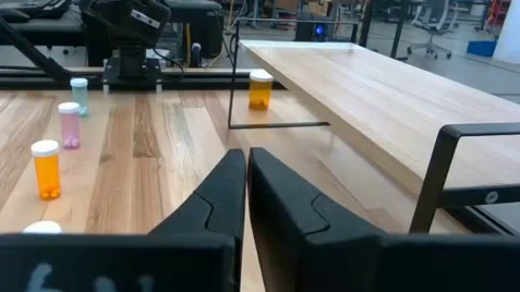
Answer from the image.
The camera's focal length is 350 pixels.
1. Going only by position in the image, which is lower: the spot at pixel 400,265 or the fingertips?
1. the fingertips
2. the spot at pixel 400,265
2
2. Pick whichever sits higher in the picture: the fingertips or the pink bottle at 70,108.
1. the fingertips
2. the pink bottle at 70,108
2
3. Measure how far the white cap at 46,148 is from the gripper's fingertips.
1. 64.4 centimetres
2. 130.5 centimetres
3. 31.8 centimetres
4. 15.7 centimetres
3
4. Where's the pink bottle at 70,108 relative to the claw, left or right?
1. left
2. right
1
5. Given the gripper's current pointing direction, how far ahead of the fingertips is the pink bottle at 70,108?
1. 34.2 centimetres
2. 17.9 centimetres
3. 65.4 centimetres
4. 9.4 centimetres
1
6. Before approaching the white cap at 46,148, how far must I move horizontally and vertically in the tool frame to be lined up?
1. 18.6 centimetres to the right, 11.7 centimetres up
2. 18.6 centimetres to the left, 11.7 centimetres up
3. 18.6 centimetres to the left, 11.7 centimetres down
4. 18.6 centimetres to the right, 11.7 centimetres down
3
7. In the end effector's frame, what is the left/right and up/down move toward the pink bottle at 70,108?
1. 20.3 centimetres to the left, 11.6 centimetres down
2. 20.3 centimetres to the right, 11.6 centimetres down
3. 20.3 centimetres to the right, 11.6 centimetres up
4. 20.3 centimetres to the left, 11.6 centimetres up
1
